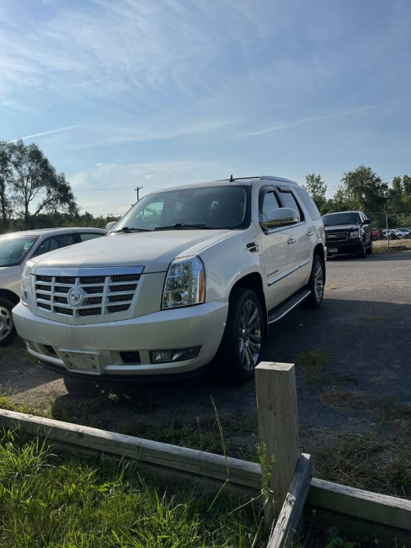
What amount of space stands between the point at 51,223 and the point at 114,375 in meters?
53.1

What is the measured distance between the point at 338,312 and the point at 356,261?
29.6 ft

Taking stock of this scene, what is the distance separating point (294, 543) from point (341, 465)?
2.41 feet

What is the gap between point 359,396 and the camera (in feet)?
11.3

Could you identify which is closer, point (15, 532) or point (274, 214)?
point (15, 532)

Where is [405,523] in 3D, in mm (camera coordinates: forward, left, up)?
(1766, -788, -985)

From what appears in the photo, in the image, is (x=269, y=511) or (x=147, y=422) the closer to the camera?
(x=269, y=511)

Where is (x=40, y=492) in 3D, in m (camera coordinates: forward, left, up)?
(2.32, 0.86, -1.13)

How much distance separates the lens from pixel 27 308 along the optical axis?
3848 mm

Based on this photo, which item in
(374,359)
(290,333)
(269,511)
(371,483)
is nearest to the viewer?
(269,511)

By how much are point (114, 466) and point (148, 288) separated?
47.8 inches

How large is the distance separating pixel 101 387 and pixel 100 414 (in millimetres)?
622

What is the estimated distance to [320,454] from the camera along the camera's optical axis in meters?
2.62

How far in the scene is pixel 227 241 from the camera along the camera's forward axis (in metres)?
3.78

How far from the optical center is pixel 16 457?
2646 millimetres

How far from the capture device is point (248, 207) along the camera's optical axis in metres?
4.55

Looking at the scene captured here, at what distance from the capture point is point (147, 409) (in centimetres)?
350

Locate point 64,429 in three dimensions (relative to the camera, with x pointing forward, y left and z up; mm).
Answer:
(2600, 818, -905)

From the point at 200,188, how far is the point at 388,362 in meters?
2.67

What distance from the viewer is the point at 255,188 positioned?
15.8 ft

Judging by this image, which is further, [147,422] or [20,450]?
[147,422]

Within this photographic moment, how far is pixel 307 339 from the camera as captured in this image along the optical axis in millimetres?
5246

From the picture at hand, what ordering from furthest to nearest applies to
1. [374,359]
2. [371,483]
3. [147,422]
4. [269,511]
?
[374,359] → [147,422] → [371,483] → [269,511]
